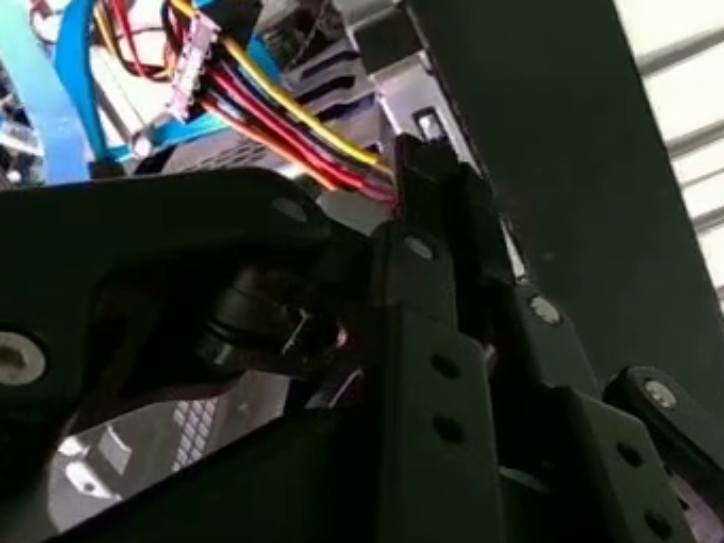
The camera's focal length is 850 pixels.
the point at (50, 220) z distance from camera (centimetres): 9.0
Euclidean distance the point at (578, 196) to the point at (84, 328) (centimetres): 12.5
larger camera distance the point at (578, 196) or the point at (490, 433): point at (578, 196)
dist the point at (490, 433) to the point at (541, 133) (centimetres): 9.9
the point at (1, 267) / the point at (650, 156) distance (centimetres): 13.5
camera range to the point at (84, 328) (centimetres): 7.9
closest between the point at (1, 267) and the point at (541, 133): point at (1, 267)
